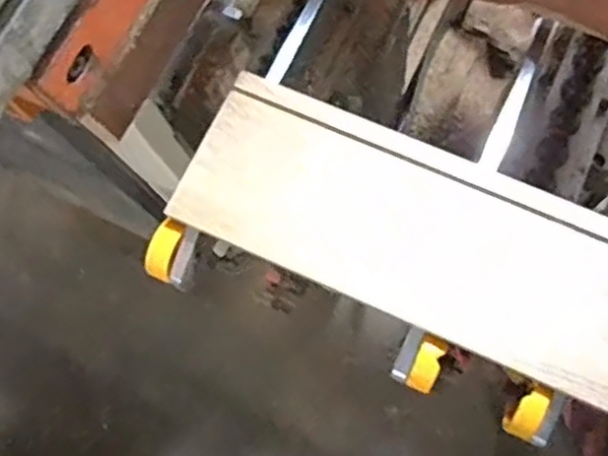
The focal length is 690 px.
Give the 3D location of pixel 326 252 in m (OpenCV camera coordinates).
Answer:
(0.015, 0.016, 0.458)

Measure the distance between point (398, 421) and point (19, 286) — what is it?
87.5 centimetres

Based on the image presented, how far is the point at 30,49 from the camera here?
346 mm

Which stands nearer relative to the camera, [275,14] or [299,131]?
[299,131]

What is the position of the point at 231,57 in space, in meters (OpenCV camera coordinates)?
(-0.090, -0.213, 0.862)

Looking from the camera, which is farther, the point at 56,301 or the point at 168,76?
the point at 56,301

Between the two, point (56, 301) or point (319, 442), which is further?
point (56, 301)

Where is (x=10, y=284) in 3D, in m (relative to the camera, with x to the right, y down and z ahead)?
(-0.641, 0.120, 1.588)

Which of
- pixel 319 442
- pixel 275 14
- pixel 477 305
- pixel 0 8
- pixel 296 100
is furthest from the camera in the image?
pixel 319 442

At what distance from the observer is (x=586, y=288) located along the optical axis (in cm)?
43.4

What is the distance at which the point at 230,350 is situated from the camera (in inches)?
55.92

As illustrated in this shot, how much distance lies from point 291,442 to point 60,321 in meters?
0.569

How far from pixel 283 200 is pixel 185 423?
3.539ft

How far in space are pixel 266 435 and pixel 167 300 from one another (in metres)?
0.339

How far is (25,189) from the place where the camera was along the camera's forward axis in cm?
154.8

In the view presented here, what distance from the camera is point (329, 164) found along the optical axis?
47.0 cm

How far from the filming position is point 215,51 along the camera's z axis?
85.7 centimetres

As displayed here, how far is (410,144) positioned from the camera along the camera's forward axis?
46.6cm

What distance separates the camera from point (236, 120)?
484 millimetres

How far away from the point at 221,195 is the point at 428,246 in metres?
0.142

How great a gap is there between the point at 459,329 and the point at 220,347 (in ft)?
3.405

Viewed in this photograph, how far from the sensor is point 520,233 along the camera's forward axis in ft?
1.467

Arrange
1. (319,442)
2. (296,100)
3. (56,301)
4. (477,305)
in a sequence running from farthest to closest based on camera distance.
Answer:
(56,301) > (319,442) > (296,100) > (477,305)
